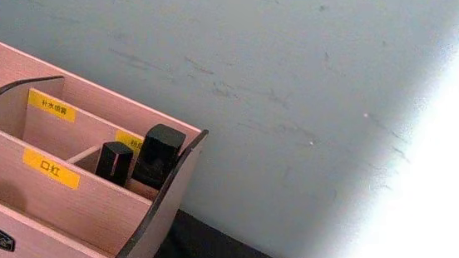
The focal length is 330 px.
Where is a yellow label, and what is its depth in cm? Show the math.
Location: (32, 158)
Edge pixels: (23, 153), (78, 183)
Size in pixels = √((78 − 23)² + (183 − 153)²) = 63 px
Real size ≈ 5.0 cm
Depth = focal length × real size ÷ size in pixels = 330 × 5.0 ÷ 63 = 26.2 cm
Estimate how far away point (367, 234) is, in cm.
40.3
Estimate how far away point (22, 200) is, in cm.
27.1
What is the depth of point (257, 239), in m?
0.446
